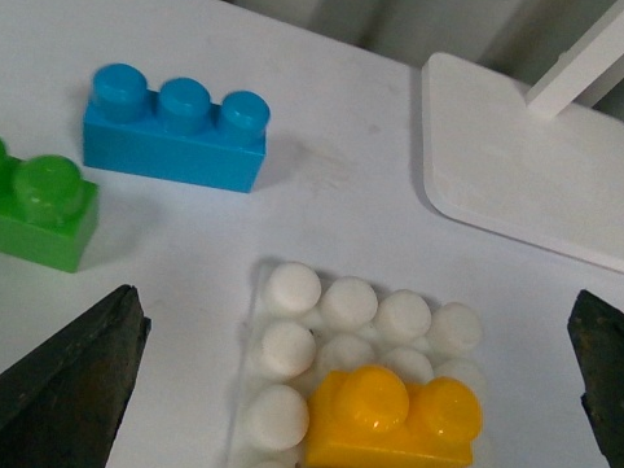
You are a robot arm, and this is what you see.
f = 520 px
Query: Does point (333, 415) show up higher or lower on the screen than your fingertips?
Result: lower
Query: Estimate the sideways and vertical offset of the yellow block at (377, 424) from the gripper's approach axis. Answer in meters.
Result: 0.018 meters to the right and 0.096 meters down
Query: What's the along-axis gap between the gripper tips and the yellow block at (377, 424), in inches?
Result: 1.8 inches
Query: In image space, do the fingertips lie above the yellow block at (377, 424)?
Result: yes
